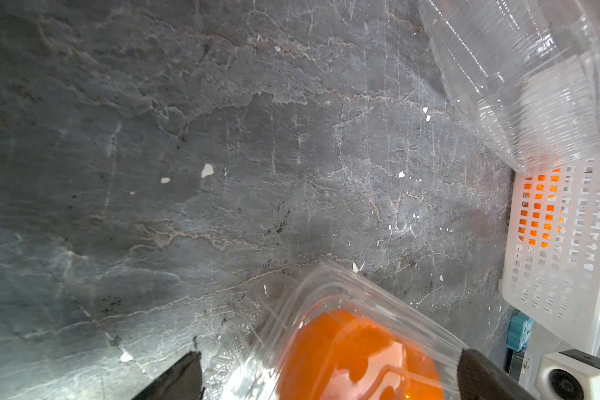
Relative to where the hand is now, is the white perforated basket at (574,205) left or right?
right
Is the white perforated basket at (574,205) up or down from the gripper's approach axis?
down
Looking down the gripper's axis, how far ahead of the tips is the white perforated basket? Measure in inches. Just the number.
7.7
